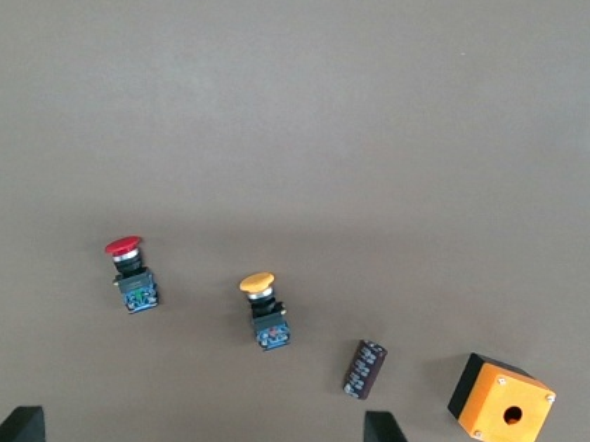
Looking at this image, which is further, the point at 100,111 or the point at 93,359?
the point at 93,359

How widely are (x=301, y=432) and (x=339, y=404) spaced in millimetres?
56

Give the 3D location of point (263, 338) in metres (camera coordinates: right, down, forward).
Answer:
(-0.035, 0.129, 0.593)

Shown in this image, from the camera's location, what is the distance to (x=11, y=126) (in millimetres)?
554

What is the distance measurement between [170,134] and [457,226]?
0.34 m

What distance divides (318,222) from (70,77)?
0.31 meters

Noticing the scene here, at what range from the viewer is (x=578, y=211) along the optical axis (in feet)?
2.12

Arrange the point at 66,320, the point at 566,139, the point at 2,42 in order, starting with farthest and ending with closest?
the point at 566,139 > the point at 66,320 > the point at 2,42

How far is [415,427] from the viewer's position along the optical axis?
0.66 meters

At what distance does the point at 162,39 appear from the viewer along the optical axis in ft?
1.84

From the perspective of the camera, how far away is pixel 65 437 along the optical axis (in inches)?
23.93

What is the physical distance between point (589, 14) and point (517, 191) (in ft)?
0.66

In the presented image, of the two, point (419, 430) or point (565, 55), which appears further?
point (419, 430)

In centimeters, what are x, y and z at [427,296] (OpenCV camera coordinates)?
(15.0, 8.7, 63.8)

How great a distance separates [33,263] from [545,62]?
23.77 inches

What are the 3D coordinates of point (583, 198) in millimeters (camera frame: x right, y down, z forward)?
(325, -25, 644)

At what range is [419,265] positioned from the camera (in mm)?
631

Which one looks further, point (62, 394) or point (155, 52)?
point (62, 394)

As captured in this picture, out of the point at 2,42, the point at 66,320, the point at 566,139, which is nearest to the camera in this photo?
the point at 2,42

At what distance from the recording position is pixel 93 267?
58.6 cm

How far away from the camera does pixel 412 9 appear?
59.0 centimetres

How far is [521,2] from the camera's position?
1.981 feet

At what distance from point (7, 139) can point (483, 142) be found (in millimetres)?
518
